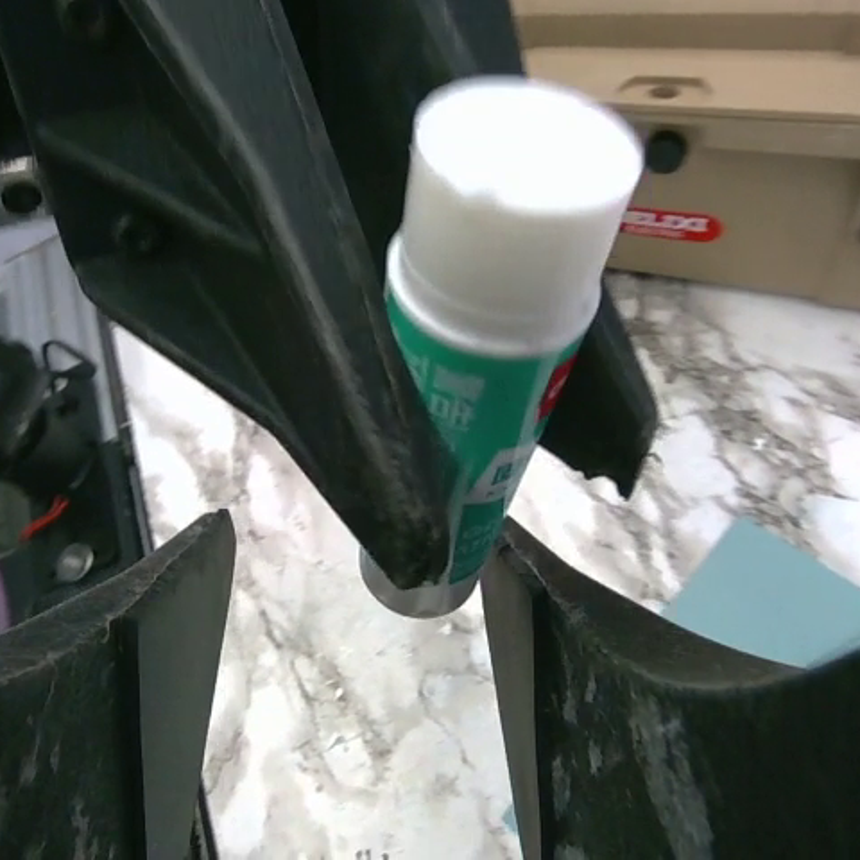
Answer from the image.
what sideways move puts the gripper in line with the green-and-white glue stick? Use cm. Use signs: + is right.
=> 1.6
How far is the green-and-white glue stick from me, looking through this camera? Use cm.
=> 5.0
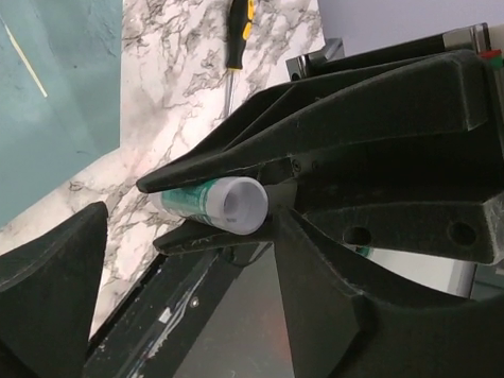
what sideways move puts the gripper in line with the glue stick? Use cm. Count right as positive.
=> 1.5
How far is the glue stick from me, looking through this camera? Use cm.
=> 14.7
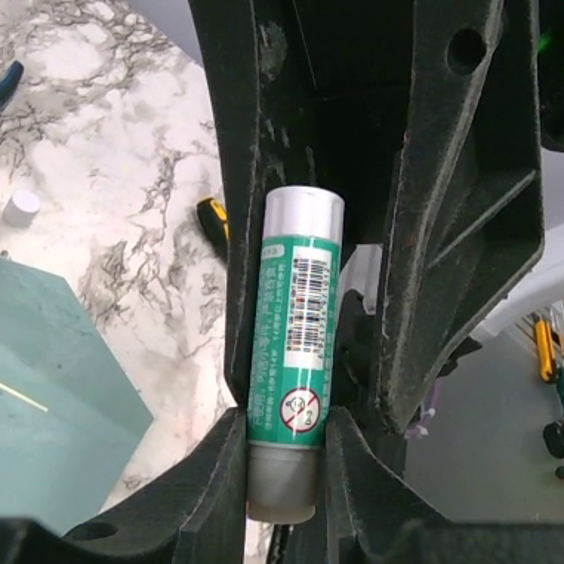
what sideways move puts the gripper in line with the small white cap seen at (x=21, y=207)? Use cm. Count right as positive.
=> -20.3
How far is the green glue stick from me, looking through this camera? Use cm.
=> 13.3
